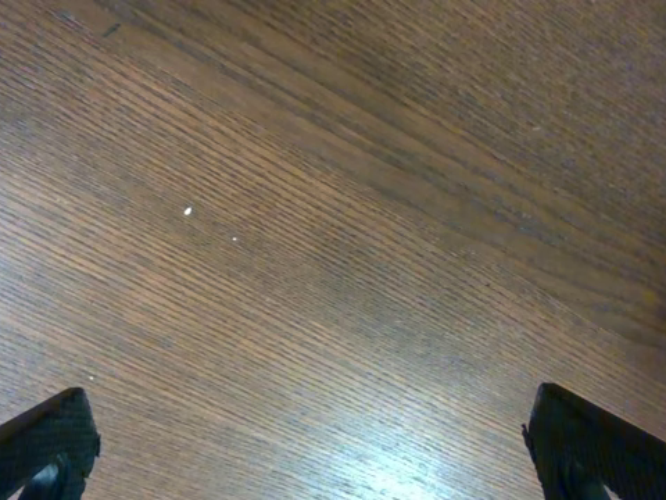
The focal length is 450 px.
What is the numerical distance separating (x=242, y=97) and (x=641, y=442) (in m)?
0.134

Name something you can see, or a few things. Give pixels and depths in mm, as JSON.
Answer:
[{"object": "wooden table", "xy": [355, 209], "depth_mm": 159}]

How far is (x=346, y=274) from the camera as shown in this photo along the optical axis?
16.3cm

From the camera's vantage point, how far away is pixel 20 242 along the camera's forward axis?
145 mm

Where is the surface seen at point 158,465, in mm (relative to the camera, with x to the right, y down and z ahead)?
(-66, 82, 168)

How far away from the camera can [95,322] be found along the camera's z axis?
0.154 meters

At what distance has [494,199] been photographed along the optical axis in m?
0.166

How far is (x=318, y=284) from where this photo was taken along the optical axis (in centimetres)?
16.2

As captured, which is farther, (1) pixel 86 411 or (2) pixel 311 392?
(2) pixel 311 392

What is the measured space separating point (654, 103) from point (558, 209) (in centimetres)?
5.1

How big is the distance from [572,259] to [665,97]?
6.6cm

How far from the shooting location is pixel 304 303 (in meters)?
0.163

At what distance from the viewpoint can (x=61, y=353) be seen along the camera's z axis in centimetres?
15.4

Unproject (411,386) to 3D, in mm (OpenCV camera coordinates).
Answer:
(30, 53, 176)

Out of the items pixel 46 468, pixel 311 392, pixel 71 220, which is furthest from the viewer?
pixel 311 392

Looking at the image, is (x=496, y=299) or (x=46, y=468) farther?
(x=496, y=299)

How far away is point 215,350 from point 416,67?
0.121 metres

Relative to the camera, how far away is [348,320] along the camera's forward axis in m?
0.167
